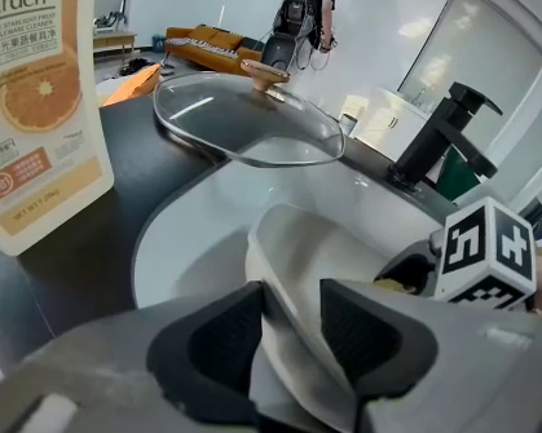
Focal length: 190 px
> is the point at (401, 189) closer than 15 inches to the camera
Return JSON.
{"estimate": true}
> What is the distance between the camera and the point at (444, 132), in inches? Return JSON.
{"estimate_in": 7.4}
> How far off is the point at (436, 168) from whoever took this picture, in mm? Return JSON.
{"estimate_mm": 1892}
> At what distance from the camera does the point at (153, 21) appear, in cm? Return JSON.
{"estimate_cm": 199.0}
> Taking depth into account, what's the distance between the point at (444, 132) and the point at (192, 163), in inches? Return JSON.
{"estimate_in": 12.4}
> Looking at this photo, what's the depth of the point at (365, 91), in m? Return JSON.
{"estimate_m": 1.918}
